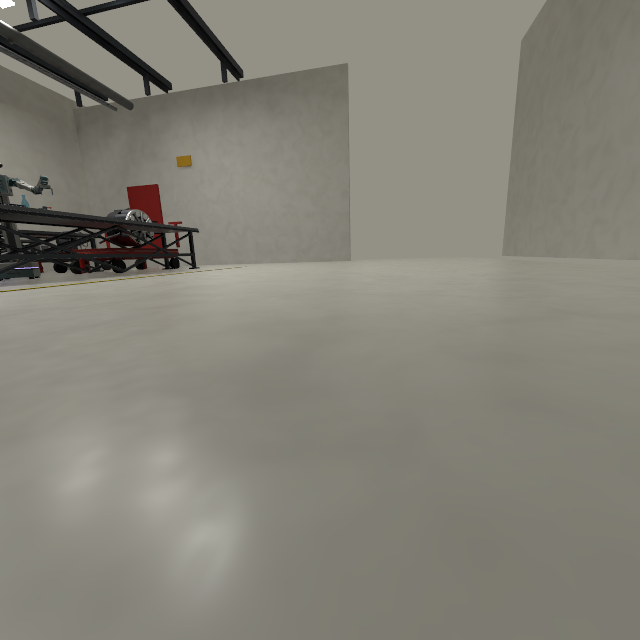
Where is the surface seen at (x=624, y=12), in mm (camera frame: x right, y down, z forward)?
(4531, -4576, 4533)

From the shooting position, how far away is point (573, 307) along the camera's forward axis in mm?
1132

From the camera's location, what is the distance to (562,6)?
6.172m

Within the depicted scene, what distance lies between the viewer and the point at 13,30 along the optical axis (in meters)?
6.291

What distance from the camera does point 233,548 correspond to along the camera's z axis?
0.240 meters

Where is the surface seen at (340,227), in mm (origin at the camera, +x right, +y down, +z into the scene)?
(623, -2809, 9252)

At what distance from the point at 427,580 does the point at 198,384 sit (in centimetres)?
45.7

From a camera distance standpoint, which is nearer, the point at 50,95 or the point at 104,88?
the point at 104,88

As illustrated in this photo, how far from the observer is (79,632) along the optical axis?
0.619 ft

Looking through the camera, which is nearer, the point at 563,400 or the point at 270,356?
the point at 563,400

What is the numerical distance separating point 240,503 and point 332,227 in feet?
31.214

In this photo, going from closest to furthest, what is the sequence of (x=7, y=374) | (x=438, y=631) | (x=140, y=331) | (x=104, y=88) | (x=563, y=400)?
(x=438, y=631)
(x=563, y=400)
(x=7, y=374)
(x=140, y=331)
(x=104, y=88)

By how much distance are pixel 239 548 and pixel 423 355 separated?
0.527 meters

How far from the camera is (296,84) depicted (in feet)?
28.454

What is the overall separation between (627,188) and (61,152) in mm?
14500

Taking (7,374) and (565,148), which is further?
(565,148)

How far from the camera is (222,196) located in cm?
982.6

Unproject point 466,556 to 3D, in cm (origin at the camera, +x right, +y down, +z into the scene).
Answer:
(10.9, 17.6, 22.7)

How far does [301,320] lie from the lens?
1068 millimetres

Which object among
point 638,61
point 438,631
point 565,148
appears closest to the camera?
point 438,631

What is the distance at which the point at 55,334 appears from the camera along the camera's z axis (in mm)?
983

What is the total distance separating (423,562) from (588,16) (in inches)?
348.44

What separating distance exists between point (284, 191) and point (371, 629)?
1014.6 cm
